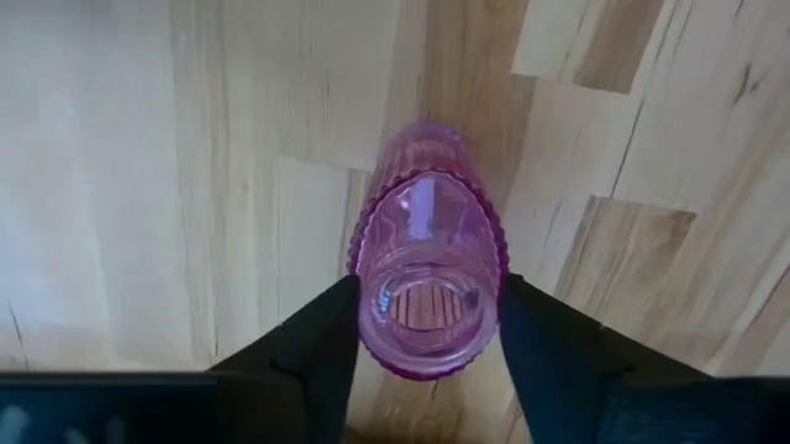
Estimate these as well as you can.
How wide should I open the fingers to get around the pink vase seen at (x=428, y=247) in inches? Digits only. 1.8
